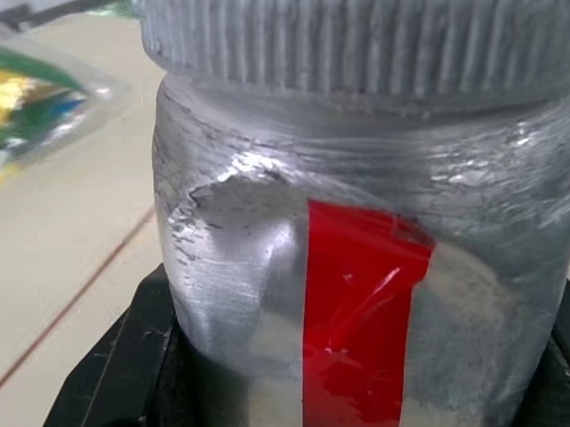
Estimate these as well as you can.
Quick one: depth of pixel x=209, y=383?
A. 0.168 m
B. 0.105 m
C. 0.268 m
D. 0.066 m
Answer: D
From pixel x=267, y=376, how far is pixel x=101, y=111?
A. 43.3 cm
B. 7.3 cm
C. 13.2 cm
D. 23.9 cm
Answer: A
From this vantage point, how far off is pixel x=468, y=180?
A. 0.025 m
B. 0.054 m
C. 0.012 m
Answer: B
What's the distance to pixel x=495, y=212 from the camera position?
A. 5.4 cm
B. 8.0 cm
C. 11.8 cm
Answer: A
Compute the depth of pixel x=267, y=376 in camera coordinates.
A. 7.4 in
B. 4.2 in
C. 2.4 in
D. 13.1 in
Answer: C
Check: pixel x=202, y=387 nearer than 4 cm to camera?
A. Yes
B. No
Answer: B
